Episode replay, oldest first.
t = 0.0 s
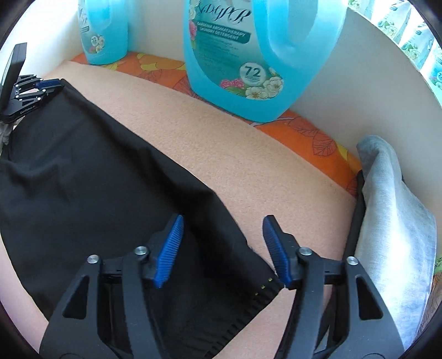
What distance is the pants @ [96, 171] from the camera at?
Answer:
13.2 cm.
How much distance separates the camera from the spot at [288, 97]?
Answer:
15.6 cm.
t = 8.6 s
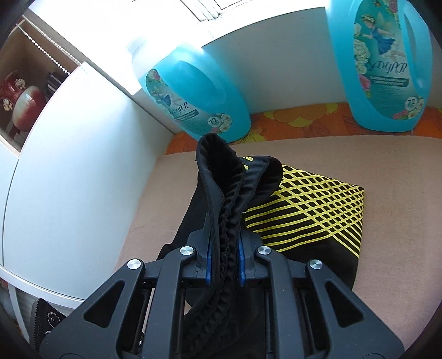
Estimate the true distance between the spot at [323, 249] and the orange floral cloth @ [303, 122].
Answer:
22.9 cm.
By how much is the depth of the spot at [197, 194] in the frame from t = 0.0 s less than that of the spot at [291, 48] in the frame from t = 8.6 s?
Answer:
5.9 cm.
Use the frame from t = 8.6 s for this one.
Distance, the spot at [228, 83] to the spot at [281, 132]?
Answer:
12.7 cm.
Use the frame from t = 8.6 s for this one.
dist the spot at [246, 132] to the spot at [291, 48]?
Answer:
18.9 cm.
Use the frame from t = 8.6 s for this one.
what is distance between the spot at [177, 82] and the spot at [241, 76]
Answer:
11.6 cm.
